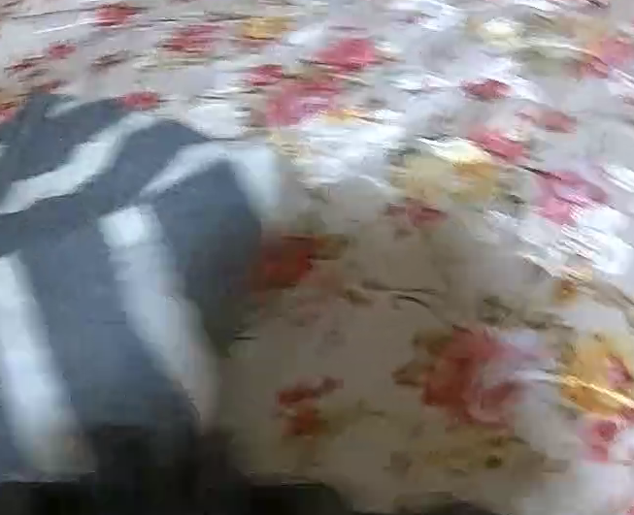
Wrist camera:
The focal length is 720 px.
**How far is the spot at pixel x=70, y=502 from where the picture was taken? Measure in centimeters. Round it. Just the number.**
9

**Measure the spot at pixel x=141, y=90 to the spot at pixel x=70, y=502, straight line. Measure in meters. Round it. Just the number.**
0.21

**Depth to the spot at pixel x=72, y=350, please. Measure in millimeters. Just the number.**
170

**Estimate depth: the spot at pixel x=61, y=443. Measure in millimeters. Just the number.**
152

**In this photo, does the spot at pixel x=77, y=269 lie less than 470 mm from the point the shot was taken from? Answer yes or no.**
yes

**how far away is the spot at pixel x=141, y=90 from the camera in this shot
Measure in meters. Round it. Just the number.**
0.27

